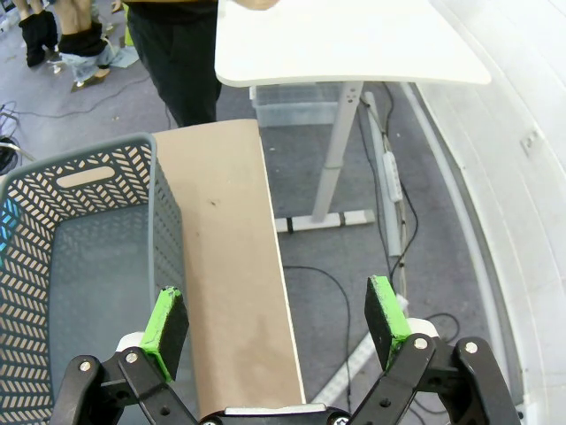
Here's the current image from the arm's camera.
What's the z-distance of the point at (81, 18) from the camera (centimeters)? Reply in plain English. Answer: The point at (81, 18) appears at a camera distance of 118.3cm.
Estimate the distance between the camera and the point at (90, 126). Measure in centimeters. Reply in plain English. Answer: Judging by eye, the point at (90, 126) is 139.1cm from the camera.
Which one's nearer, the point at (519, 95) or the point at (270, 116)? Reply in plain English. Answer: Of the two, the point at (519, 95) and the point at (270, 116), the one nearest the camera is the point at (519, 95).
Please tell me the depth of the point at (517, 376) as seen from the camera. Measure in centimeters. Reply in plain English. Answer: The picture puts the point at (517, 376) at a depth of 87.6cm.
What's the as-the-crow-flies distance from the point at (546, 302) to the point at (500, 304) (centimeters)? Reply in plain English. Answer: The point at (546, 302) and the point at (500, 304) sit about 23.3cm from each other.
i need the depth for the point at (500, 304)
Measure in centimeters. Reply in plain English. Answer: The point at (500, 304) lies at roughly 101.2cm from the camera.
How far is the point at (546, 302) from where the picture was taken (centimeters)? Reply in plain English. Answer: The distance from the camera to the point at (546, 302) comes out to 78.8cm.
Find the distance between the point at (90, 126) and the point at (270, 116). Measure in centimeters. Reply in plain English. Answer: A straight line from the point at (90, 126) to the point at (270, 116) would be 93.2cm long.
